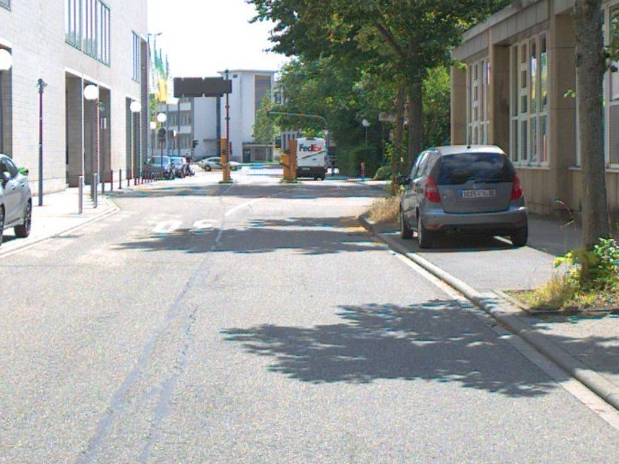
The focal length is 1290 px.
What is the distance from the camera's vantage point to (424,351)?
33.7ft

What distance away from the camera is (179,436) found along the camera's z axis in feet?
23.2

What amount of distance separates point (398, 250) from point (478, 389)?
12.5 meters

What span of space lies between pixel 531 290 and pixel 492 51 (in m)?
22.4

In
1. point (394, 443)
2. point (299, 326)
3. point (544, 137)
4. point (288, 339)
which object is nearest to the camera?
point (394, 443)

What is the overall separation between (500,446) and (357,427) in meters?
0.92

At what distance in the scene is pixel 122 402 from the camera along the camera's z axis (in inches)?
314

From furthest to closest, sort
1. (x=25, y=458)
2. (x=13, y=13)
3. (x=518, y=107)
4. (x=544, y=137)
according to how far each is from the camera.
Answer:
(x=13, y=13) → (x=518, y=107) → (x=544, y=137) → (x=25, y=458)

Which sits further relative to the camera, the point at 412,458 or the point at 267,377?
the point at 267,377

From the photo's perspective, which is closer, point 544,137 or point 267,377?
point 267,377

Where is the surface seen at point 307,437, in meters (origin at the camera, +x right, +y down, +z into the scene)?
(-0.01, 1.07, 7.14)

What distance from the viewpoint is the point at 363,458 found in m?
6.70

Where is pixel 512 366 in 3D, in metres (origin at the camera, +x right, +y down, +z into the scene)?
(1.49, 0.93, 9.58)

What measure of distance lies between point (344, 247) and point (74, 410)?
14.1 meters

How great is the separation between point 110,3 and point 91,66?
8.37m

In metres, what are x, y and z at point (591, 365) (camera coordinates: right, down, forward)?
(2.03, 0.91, 9.42)

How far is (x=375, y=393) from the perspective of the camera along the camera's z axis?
27.9 ft

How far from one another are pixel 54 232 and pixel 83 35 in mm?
33606

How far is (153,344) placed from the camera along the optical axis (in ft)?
34.4

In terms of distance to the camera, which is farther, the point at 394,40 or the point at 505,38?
the point at 505,38

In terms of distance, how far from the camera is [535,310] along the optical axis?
1220 centimetres

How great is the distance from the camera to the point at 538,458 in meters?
6.81

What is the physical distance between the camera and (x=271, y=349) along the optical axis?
33.9ft
